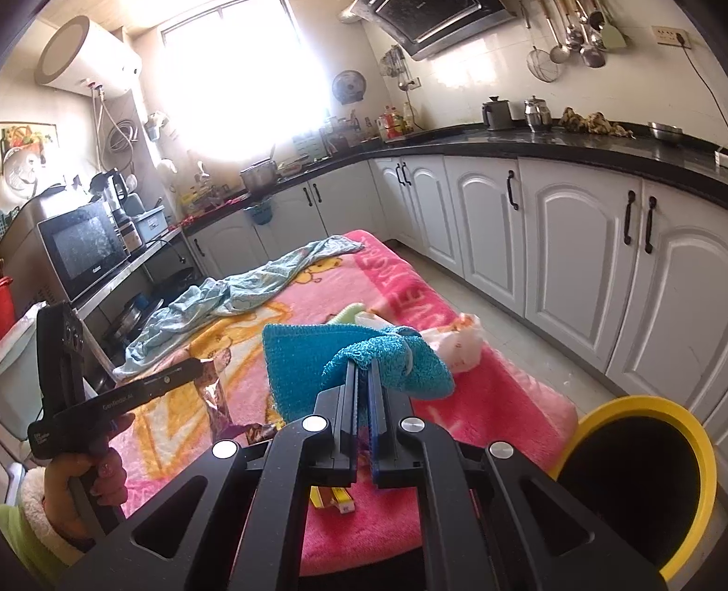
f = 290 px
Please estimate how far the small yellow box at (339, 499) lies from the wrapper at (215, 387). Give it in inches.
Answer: 6.0
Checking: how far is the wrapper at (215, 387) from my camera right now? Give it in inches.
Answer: 8.8
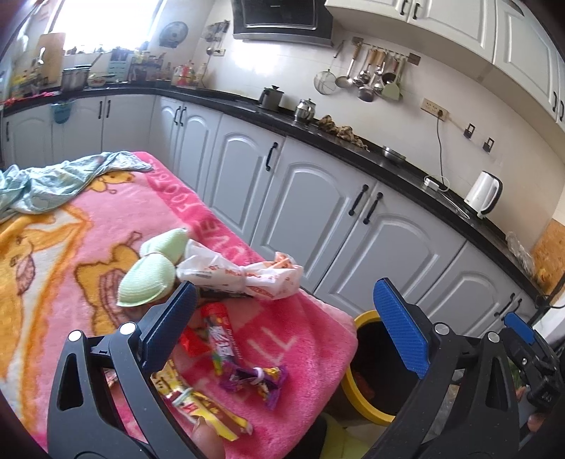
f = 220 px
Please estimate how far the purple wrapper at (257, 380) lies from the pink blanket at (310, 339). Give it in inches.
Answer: 4.2
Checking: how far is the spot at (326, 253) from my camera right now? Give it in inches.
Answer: 34.6
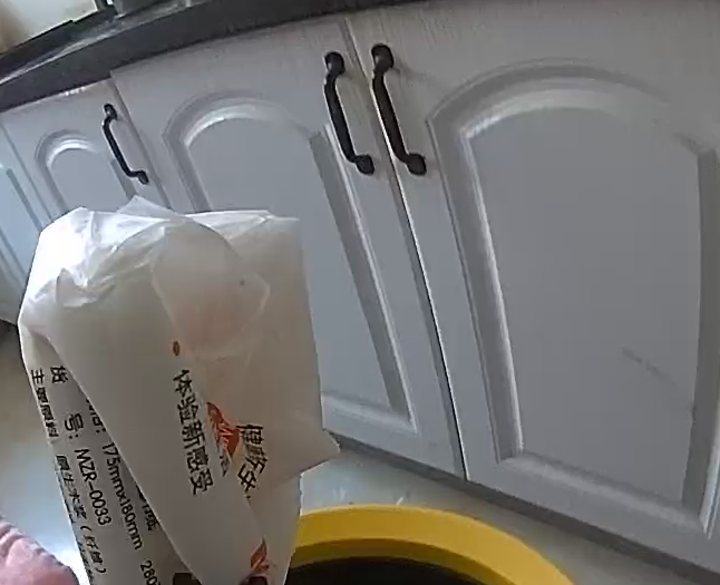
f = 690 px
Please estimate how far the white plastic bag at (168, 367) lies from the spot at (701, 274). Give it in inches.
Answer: 20.6
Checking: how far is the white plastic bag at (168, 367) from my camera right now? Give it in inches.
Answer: 3.7
